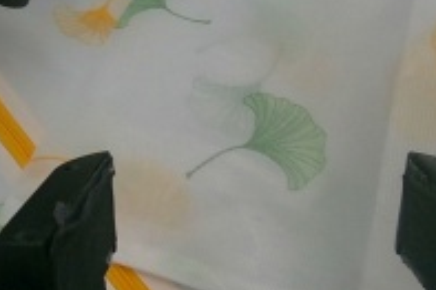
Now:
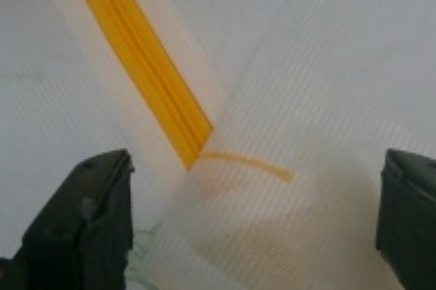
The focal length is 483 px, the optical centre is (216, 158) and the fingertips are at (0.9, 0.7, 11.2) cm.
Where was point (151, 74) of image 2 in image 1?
[5, 129]
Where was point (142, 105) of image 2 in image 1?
[0, 145]
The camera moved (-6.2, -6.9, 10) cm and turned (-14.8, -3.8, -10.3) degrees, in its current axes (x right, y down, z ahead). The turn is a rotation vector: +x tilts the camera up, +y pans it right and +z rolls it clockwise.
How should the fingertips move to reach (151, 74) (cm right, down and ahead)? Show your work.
Same point in image 1: (5, 129)
Lens distortion: small
Without the rotation = (5, 129) rotated by (14.8, 3.8, 10.3) degrees = (51, -35)
Disparity in y = -35 - 74 = -109 px
Pixels from centre = -35 - 158 = -193 px
Depth = (focal length * move down - pixels from centre * move ahead) / disparity = (483 * (-6.9) - (-193) * 10) / (-109) = (-3332.7 - (-1930)) / (-109) = -1402.7 / (-109) = 12.9 cm
Right of the camera = (x - centre x) * depth / focal length = (151 - 216) * 12.9 / 483 = -1.7 cm
Down from the camera = (y - centre y) * depth / focal length = (74 - 158) * 12.9 / 483 = -2.2 cm
Offset = (right, down, depth) - fingertips = (-1.7, -2.2, 12.9) - (0.9, 0.7, 11.2) = (-2.6, -2.9, 1.7) cm
Is that point where the fingertips would close? no
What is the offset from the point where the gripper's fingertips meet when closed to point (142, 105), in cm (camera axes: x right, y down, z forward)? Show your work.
Same point in image 1: (0, 145)
Lens distortion: small
Without the rotation = (0, 145) rotated by (14.8, 3.8, 10.3) degrees = (45, -18)
Disparity in y = -18 - 105 = -123 px
Pixels from centre = -18 - 158 = -176 px
Depth = (focal length * move down - pixels from centre * move ahead) / disparity = (483 * (-6.9) - (-176) * 10) / (-123) = (-3332.7 - (-1760)) / (-123) = -1572.7 / (-123) = 12.8 cm
Right of the camera = (x - centre x) * depth / focal length = (142 - 216) * 12.8 / 483 = -2.0 cm
Down from the camera = (y - centre y) * depth / focal length = (105 - 158) * 12.8 / 483 = -1.4 cm
Offset = (right, down, depth) - fingertips = (-2.0, -1.4, 12.8) - (0.9, 0.7, 11.2) = (-2.9, -2.1, 1.6) cm
Is that point where the fingertips would close? no
